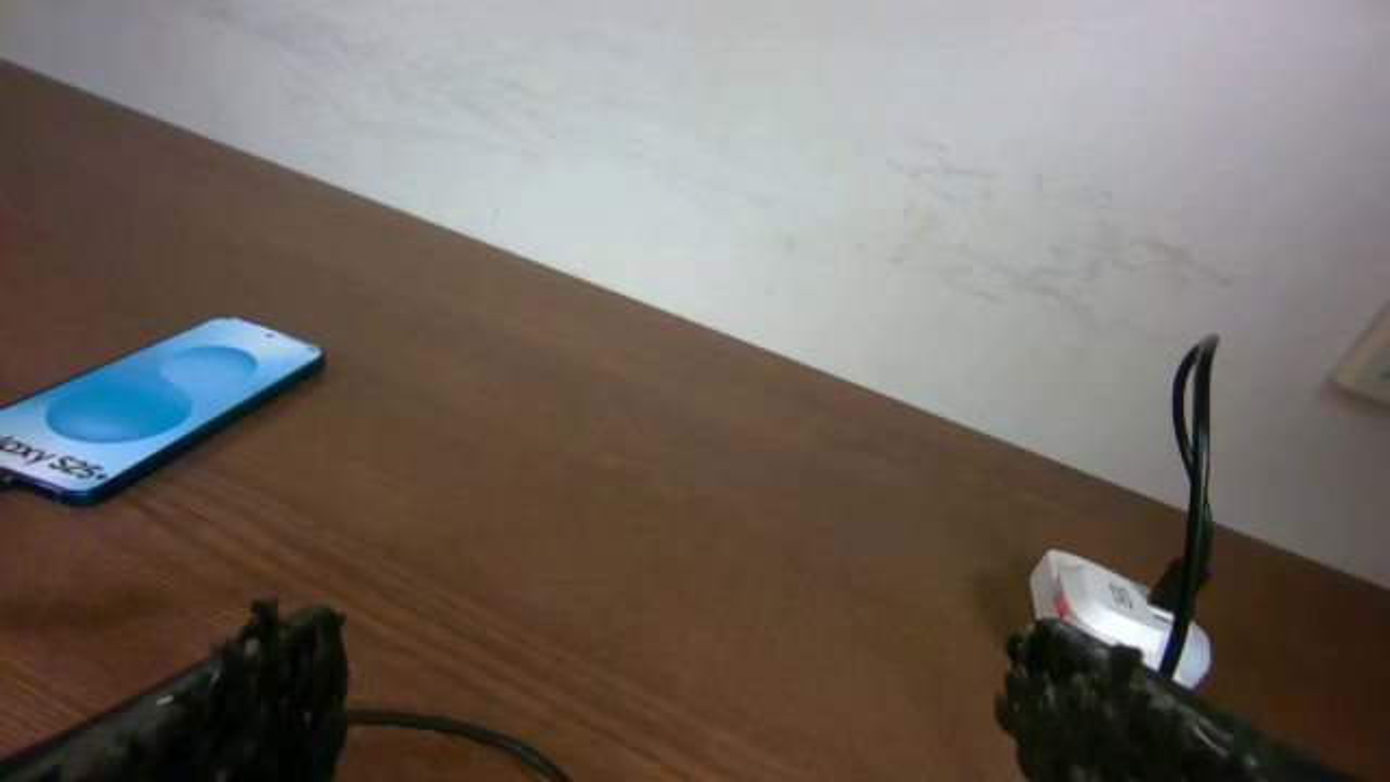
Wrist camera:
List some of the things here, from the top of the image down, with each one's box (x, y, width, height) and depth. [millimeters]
- white wall socket: [1334, 306, 56, 98]; 509 mm
- blue smartphone: [0, 317, 326, 187]; 317 mm
- white power adapter: [1029, 550, 183, 139]; 350 mm
- black cable: [345, 710, 228, 72]; 256 mm

